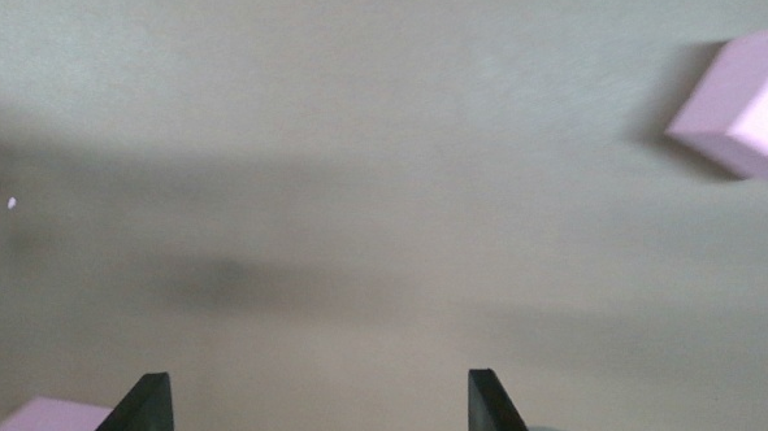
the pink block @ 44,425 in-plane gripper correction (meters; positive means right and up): -0.194, -0.113
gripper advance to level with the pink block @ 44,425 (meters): 0.157
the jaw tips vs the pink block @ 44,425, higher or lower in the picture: higher
